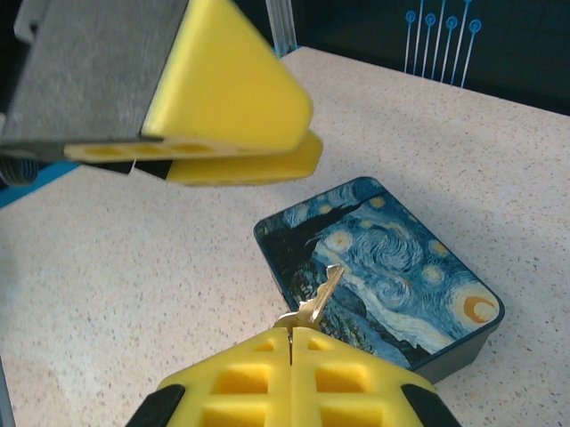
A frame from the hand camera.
the box seen at (383, 267) depth estimate - 267 millimetres
the point at (145, 221) camera range - 466 millimetres
d(the point at (174, 128), the box seen at (383, 267)) - 226 millimetres
proximity winner the point at (197, 146) vs the point at (287, 246) - the point at (197, 146)
viewer distance to the point at (174, 128) - 72 millimetres
